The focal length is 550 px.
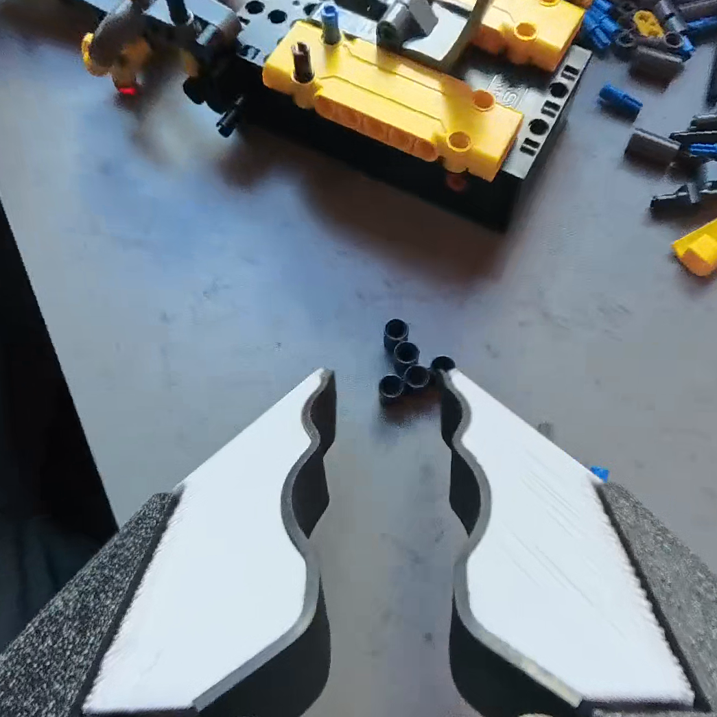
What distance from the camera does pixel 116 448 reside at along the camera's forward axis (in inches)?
6.36

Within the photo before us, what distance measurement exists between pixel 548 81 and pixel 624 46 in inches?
2.33

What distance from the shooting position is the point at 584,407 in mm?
161

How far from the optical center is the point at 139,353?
174 mm

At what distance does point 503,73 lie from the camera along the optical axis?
0.593ft

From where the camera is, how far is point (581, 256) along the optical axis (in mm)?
182

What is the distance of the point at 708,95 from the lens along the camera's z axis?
0.676ft

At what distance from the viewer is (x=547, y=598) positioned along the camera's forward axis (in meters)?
0.07

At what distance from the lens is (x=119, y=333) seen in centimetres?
17.7

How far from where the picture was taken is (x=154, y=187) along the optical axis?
20.0 centimetres

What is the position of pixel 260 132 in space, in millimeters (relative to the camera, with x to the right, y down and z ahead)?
(-33, -75, 208)

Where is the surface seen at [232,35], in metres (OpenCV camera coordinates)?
(-0.036, -0.093, 0.183)

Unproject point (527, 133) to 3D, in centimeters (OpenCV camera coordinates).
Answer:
(5.1, -6.4, 17.1)
